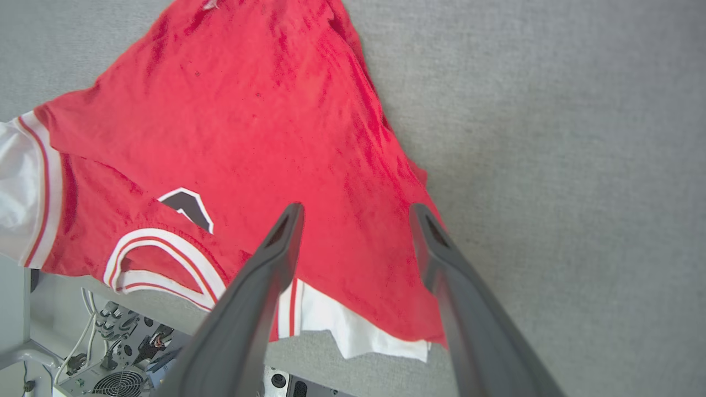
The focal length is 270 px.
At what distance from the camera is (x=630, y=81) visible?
0.474ft

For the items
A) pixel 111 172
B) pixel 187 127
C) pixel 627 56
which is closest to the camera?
pixel 627 56

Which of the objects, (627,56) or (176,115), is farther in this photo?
(176,115)

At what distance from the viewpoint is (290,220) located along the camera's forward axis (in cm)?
9.3

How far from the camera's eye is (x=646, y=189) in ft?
0.473

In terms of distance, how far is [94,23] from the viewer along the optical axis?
234 millimetres

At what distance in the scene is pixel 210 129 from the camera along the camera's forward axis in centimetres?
19.5

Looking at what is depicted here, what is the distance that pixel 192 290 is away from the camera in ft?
0.744

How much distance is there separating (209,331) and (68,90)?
1.086ft

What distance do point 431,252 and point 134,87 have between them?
0.269 m

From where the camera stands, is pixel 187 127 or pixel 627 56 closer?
pixel 627 56

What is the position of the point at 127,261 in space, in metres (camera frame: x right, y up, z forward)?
(-0.207, -0.061, 0.241)

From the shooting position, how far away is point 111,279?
248mm

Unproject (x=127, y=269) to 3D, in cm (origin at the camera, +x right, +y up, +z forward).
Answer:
(-21.1, -7.0, 24.5)

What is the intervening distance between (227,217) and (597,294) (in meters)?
0.241

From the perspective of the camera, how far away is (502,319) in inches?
2.51

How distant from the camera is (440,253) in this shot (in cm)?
8.2

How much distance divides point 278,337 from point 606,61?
28.7cm

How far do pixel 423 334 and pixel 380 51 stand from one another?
0.183 meters

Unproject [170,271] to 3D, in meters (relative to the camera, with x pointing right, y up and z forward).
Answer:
(-0.157, -0.066, 0.229)

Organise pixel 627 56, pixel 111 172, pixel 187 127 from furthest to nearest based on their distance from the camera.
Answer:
pixel 111 172 > pixel 187 127 > pixel 627 56

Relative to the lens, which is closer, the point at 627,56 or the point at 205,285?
the point at 627,56

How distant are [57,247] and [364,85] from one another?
35.5 cm
